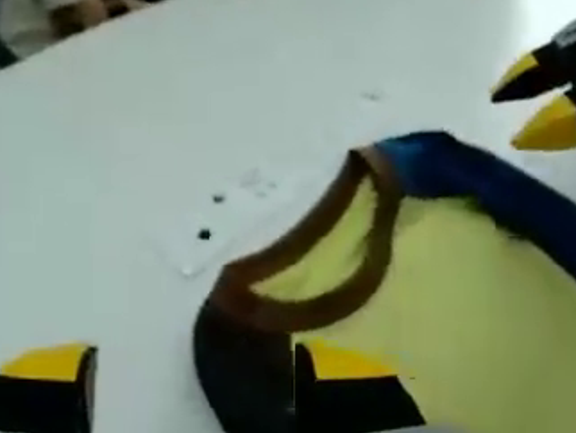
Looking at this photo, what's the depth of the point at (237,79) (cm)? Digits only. 40.9
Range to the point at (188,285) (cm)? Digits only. 22.6
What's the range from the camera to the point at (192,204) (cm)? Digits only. 27.3
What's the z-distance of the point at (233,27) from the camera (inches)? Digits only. 21.3
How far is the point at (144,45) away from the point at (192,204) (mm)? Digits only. 377
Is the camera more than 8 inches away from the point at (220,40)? yes
